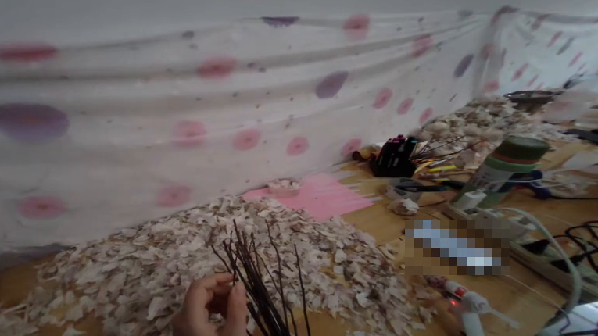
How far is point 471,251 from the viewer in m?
0.549

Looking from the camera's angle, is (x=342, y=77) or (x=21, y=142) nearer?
(x=21, y=142)

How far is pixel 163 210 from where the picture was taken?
1.828ft

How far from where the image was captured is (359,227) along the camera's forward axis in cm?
61.1

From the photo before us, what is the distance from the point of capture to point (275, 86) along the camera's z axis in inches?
21.91

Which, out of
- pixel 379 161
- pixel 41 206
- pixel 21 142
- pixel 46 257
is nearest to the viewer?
pixel 21 142

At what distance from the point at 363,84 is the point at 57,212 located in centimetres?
82.9

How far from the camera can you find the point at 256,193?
68.9 cm

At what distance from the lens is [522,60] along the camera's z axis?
1.301 meters

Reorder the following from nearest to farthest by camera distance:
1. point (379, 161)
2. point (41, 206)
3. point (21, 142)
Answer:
point (21, 142)
point (41, 206)
point (379, 161)

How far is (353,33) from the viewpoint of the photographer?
0.614m

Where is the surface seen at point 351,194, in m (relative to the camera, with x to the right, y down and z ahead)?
(0.141, 0.102, 0.739)

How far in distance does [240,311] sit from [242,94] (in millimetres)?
485

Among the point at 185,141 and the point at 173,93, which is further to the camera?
the point at 185,141

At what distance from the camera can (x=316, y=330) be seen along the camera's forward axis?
1.213 feet

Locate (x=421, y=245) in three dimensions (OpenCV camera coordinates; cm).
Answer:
(26.4, 23.0, 60.3)

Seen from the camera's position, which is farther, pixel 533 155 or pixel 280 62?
pixel 533 155

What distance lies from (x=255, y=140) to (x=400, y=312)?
51.7 centimetres

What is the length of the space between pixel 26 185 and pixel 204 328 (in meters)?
0.447

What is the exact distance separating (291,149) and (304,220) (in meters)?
0.265

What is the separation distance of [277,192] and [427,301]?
0.427m

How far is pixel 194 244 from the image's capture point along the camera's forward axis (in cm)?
47.7

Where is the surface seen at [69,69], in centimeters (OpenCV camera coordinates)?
(-32.2, -18.7, 30.3)
